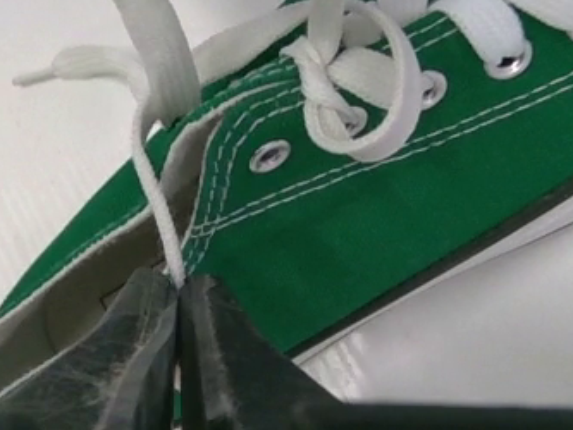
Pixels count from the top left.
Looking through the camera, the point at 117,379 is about 0.091 meters away.
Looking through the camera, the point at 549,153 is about 0.169 meters away.
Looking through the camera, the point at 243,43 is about 0.162 meters away.
